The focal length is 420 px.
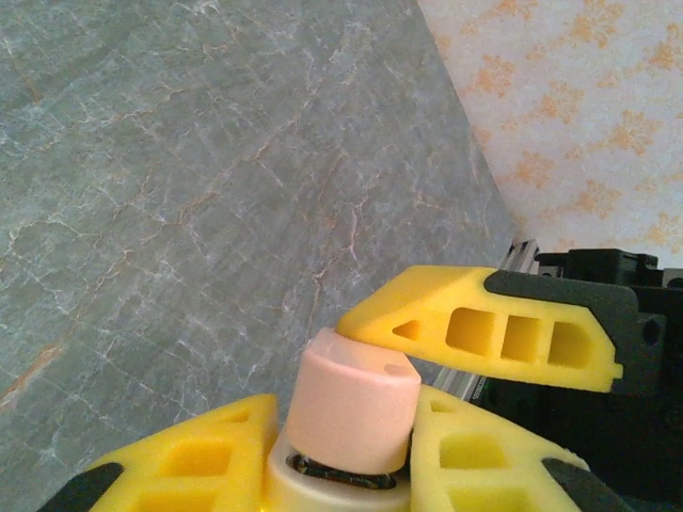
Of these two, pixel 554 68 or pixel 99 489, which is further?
pixel 554 68

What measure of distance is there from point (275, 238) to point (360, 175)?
0.116m

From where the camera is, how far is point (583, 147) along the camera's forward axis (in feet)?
1.756

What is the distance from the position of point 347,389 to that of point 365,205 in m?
0.286

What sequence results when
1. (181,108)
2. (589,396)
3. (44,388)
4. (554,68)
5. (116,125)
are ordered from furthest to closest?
(554,68) → (181,108) → (116,125) → (44,388) → (589,396)

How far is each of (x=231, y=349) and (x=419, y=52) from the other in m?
0.426

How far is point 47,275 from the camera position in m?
0.175

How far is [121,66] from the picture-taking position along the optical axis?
21.9 cm

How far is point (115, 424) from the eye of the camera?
0.592 ft

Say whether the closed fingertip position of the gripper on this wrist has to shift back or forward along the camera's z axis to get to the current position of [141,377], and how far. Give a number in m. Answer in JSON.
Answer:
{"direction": "forward", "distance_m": 0.099}

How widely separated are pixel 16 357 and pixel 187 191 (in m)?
0.111

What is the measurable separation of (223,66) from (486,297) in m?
0.243

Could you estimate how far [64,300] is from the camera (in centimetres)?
17.7

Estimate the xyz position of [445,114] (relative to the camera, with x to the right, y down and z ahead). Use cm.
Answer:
(13.2, -17.2, 50.7)

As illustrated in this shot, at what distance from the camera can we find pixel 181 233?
22.4 centimetres

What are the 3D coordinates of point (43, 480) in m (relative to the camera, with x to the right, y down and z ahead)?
(-0.112, 0.085, 0.159)

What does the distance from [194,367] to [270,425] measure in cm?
15.2

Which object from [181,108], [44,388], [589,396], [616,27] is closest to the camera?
[589,396]

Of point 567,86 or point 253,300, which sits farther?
point 567,86

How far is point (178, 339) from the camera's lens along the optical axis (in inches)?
8.24

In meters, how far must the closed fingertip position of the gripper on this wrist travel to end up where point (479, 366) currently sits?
0.034

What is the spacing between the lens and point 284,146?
29.4 cm

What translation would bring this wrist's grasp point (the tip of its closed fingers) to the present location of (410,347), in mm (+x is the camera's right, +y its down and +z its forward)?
(16, -14, 4)

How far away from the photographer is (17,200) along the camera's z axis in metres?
0.173

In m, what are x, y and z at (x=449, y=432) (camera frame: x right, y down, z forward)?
(0.019, 0.030, 0.071)

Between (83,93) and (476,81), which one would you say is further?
(476,81)

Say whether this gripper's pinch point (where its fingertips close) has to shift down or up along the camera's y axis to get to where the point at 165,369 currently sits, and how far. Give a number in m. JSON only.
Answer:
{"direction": "down", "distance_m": 0.020}
